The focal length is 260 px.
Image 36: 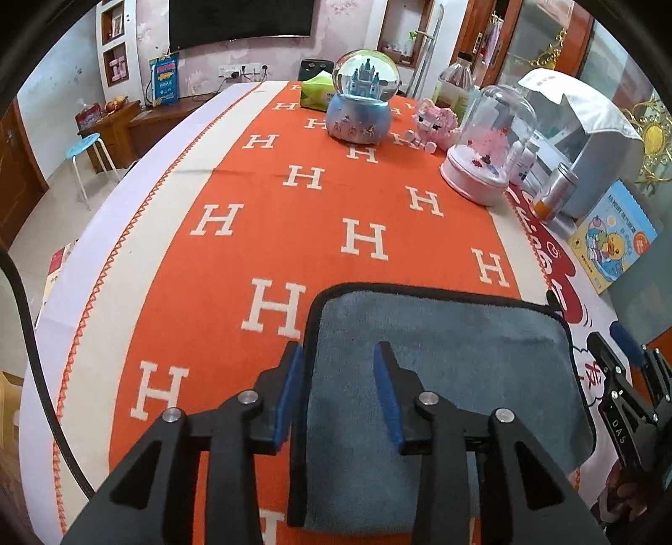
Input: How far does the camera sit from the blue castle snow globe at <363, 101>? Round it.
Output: 0.30 m.
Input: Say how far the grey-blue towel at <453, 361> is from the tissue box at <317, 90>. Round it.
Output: 0.49 m.
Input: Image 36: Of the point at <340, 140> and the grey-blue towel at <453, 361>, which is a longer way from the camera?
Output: The point at <340, 140>.
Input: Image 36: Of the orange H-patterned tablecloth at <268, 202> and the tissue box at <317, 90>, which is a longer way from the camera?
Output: The tissue box.
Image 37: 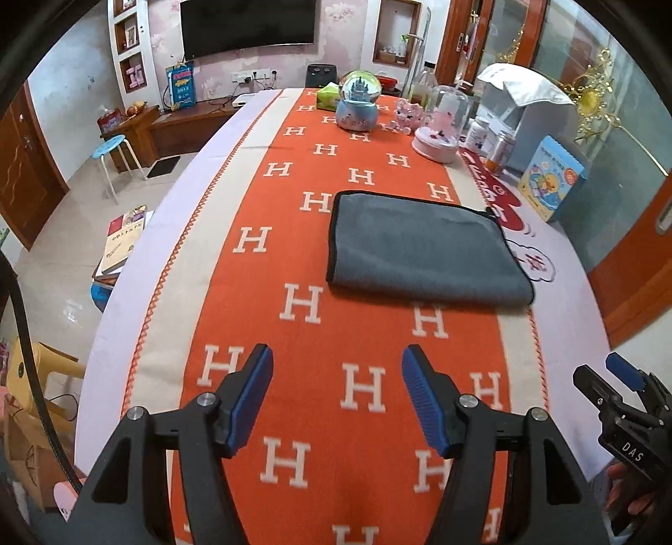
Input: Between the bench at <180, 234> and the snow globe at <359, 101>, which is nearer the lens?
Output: The bench.
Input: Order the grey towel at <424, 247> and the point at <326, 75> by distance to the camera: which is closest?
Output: The grey towel at <424, 247>.
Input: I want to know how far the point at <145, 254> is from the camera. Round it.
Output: 0.31 m.
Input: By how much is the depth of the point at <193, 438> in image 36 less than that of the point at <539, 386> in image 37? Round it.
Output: 0.18 m.
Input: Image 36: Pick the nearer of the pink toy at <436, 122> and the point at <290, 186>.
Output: The point at <290, 186>.
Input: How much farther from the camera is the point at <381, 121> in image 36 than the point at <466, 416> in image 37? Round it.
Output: 0.26 m.
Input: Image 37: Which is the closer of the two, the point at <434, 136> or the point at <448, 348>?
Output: The point at <448, 348>.
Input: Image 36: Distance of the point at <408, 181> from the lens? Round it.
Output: 0.32 m.
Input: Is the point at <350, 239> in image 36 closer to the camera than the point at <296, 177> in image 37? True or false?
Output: True.
